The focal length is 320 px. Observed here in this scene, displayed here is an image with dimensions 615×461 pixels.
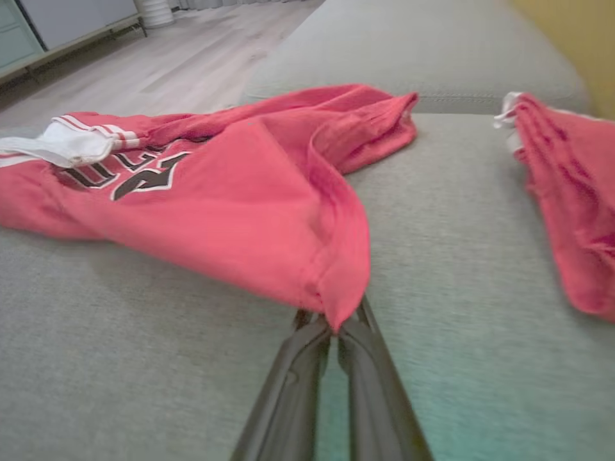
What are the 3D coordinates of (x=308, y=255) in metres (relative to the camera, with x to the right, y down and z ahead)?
(0.000, 0.010, 0.125)

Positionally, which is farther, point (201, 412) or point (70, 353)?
point (70, 353)

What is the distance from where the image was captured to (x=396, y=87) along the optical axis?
467mm

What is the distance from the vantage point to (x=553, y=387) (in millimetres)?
117

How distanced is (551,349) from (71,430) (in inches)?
8.44

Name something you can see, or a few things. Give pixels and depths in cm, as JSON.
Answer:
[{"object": "jersey", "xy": [221, 192], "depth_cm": 18.4}]

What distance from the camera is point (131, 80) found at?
183.3 centimetres

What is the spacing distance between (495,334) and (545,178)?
92 mm

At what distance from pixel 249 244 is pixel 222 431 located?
7.8 cm

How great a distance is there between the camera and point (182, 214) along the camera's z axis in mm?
170

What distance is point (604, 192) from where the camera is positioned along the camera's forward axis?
0.13 meters

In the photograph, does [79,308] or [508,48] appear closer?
[79,308]

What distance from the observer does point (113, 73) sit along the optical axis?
1983 mm

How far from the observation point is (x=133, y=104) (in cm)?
155.8

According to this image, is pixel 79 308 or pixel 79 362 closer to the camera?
pixel 79 362

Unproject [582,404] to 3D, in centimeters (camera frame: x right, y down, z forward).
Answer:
(11.1, 7.0, 11.1)

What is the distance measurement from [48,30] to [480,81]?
2.44 m

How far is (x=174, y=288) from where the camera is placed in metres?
0.18
